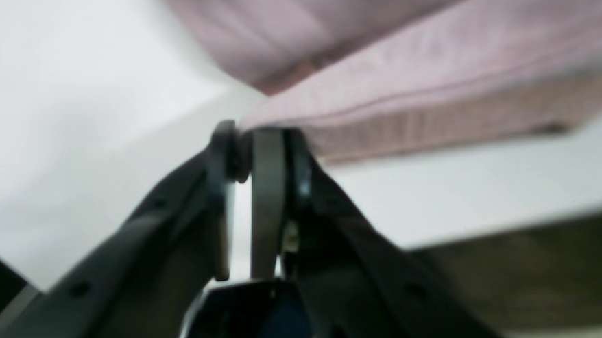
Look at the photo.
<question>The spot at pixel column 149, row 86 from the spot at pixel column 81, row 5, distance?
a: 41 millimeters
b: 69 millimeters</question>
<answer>a: 41 millimeters</answer>
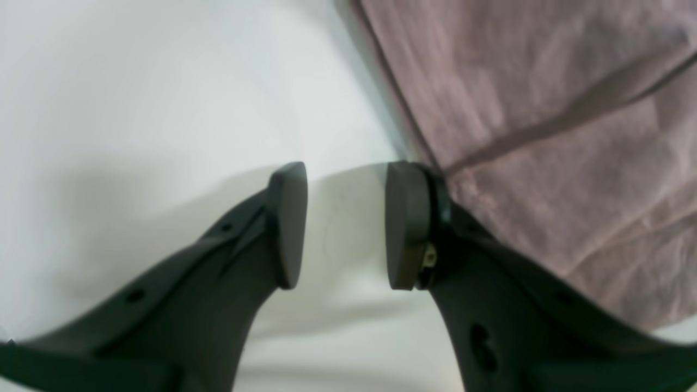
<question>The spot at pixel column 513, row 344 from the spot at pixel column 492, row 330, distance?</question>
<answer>6 millimeters</answer>
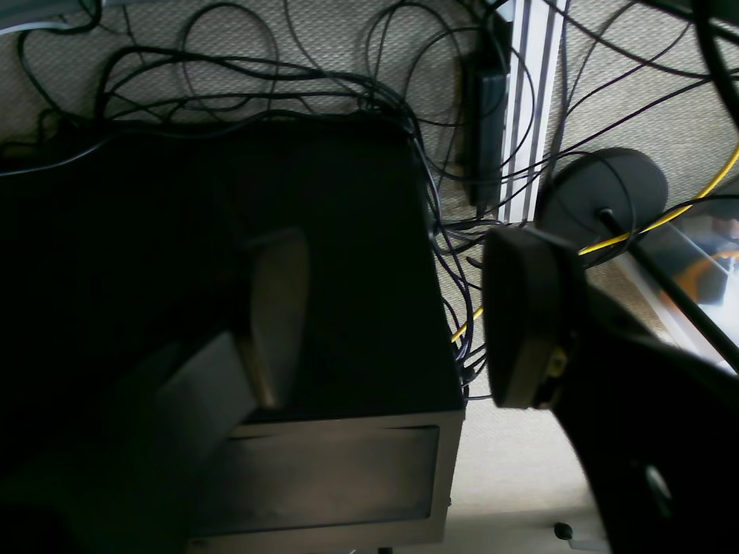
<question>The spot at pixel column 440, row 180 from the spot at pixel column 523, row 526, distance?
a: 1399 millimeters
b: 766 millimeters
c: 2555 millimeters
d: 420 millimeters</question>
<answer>a: 1399 millimeters</answer>
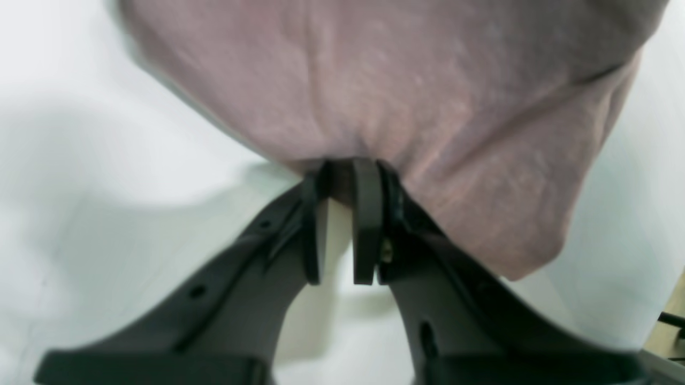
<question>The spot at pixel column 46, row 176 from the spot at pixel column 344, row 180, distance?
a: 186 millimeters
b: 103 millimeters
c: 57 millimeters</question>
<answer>b: 103 millimeters</answer>
